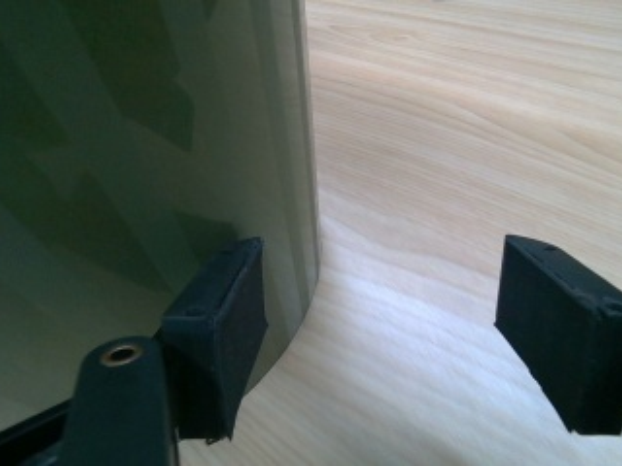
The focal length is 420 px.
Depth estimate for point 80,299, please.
Around 7.5 centimeters.
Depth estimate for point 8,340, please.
Around 7.4 centimeters.
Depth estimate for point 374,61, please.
Around 28.9 centimeters.
